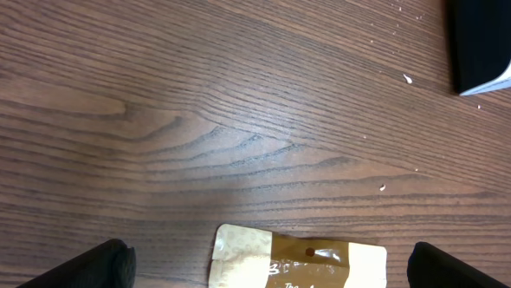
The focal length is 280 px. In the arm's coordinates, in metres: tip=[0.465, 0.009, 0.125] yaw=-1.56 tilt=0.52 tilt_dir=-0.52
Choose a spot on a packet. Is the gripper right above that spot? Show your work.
Packet: at (277, 273)
Spot straight below the gripper: (215, 198)
Offset right in the picture ~ 0.045 m
Offset up in the picture ~ -0.056 m
Picture right, in the arm's axes = (cos(yaw), sin(yaw)) = (cos(-1.56), sin(-1.56)) = (0.011, -1.000)
Picture up, in the arm's axes = (-sin(yaw), cos(yaw)) = (1.000, 0.011)
Move = offset right * picture right + offset up * picture up = 0.045 * (0.011, -1.000) + (-0.056) * (1.000, 0.011) = (-0.056, -0.046) m
Goal = tip + move = (0.465, 0.009) + (-0.056, -0.046) = (0.409, -0.037) m
Length of the move = sqrt((-0.056)**2 + (-0.046)**2) = 0.072 m
Lined up (within 0.02 m)? 0.072 >= 0.02, so no
